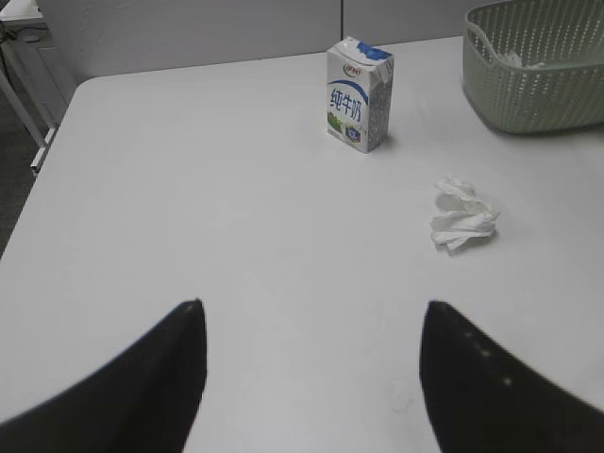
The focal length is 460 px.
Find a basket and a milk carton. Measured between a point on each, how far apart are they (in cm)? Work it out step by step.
Basket: at (552, 93), depth ~ 46.5 cm
Milk carton: at (360, 68), depth ~ 44.7 cm
Offset across the image ~ 19.4 cm
Depth offset = 46.5 - 44.7 = 1.8 cm
Distance = sqrt(offset across the image**2 + depth offset**2) = sqrt(19.4**2 + 1.8**2) = 19.5 cm
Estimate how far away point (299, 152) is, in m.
0.524
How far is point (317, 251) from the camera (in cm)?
42.3
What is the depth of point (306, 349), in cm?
35.7
